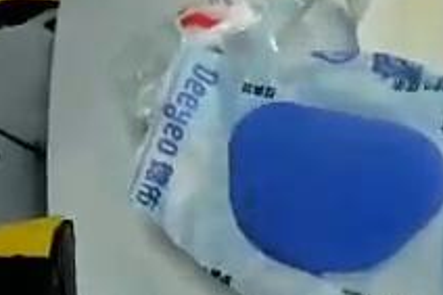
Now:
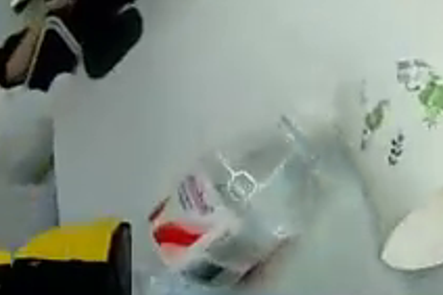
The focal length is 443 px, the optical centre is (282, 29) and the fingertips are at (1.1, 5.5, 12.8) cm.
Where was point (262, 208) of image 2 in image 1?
[270, 15]
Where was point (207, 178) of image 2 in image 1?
out of view
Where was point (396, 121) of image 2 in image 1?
out of view
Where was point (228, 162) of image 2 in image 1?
out of view
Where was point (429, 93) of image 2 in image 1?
out of view
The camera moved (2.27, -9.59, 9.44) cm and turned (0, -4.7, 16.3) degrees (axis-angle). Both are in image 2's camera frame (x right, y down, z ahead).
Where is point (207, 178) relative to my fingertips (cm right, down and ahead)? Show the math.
In image 1: out of view, so can't triangulate
Estimated depth ≈ 21.0 cm
Right of the camera ≈ -3.7 cm
Down from the camera ≈ 7.5 cm
Offset = (right, down, depth) − fingertips = (-3.7, 7.5, 21.0) − (1.1, 5.5, 12.8) = (-4.8, 2.0, 8.2) cm
Between the fingers? no
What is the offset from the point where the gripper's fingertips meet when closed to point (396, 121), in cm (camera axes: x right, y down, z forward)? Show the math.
In image 1: out of view, so can't triangulate
Estimated depth ≈ 16.1 cm
Right of the camera ≈ 4.3 cm
Down from the camera ≈ 3.5 cm
Offset = (right, down, depth) − fingertips = (4.3, 3.5, 16.1) − (1.1, 5.5, 12.8) = (3.2, -2.0, 3.3) cm
Between the fingers? no
